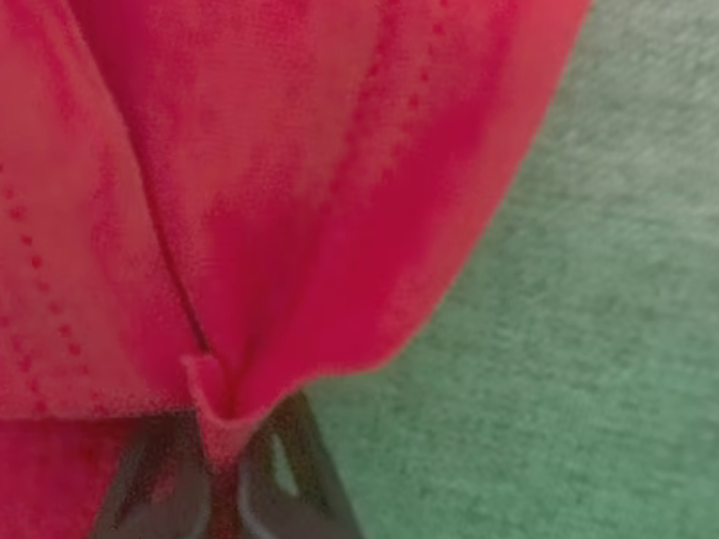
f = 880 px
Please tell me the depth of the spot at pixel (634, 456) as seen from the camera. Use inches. 3.8 inches
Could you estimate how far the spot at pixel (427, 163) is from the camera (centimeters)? 8.4 centimeters
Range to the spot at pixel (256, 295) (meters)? 0.087 meters
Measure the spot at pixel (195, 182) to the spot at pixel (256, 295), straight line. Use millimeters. 13 millimeters
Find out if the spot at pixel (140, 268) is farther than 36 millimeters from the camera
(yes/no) yes
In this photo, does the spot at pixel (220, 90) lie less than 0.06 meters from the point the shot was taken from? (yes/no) no
